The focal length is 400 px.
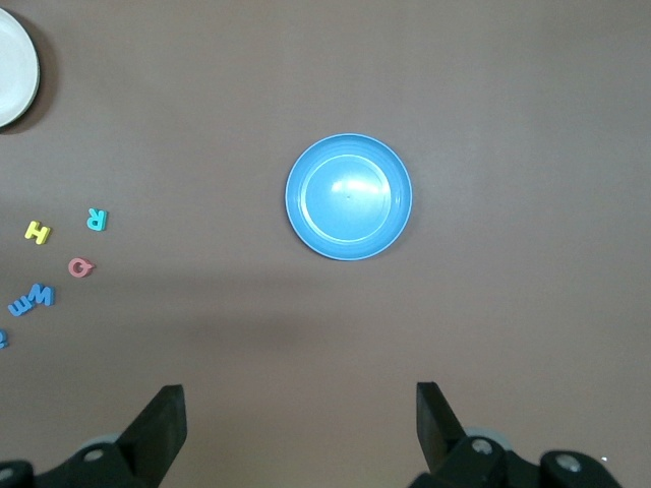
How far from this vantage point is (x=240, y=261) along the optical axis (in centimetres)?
65.3

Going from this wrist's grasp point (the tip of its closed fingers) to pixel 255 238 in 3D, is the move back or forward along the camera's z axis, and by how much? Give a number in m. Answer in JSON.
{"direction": "forward", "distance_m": 0.486}

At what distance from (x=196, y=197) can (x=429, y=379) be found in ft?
1.614

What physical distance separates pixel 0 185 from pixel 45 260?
145 millimetres

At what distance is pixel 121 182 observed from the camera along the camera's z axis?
2.131 feet

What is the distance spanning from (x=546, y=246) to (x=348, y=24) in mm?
478

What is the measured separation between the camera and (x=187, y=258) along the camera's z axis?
656mm

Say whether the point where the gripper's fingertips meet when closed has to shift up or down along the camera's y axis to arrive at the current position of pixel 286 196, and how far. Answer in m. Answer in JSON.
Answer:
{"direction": "up", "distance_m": 0.136}

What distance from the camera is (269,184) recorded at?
64.2 cm

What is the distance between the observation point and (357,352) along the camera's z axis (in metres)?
0.659

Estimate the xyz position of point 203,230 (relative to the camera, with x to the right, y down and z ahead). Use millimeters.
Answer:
(-205, -25, 651)

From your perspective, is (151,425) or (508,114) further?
(508,114)

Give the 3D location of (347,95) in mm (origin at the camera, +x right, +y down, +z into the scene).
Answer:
(31, -241, 628)

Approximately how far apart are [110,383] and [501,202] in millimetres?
727

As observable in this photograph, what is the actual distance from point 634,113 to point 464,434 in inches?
28.20

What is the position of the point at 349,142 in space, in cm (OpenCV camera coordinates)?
(3.4, -16.2, 62.2)

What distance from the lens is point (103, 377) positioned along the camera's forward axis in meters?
0.674

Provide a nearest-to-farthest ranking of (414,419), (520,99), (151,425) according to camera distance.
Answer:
(151,425), (520,99), (414,419)

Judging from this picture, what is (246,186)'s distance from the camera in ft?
2.111

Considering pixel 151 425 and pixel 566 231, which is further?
pixel 566 231

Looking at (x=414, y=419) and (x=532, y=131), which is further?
(x=414, y=419)

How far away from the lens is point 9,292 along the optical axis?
669 mm

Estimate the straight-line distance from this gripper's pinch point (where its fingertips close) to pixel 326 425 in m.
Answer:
0.562

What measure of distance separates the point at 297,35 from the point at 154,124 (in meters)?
0.274

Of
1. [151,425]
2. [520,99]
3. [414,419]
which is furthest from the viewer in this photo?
[414,419]

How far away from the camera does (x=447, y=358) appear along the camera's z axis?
2.147 ft

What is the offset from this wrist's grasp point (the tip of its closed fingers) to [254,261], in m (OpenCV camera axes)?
(-0.110, -0.033, 0.489)
